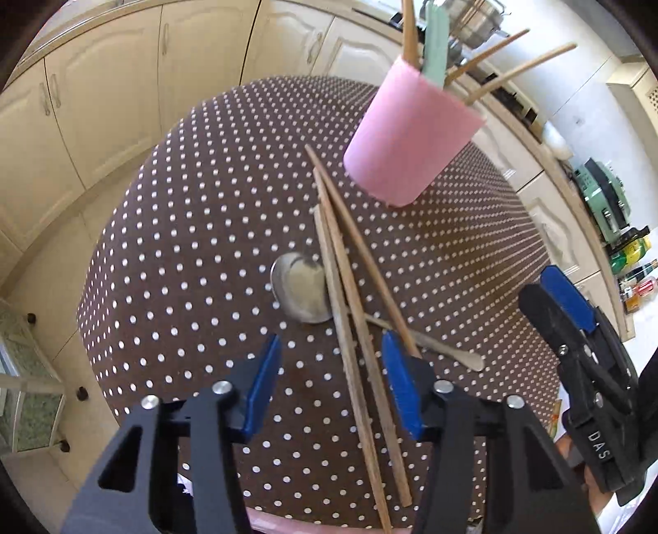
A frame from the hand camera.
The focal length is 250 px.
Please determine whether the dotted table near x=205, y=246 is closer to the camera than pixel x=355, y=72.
yes
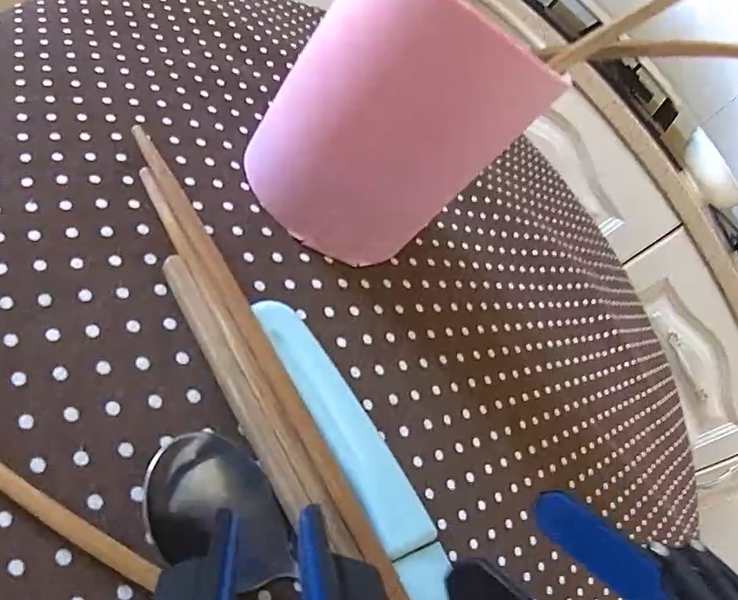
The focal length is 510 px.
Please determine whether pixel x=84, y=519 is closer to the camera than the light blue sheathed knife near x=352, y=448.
yes
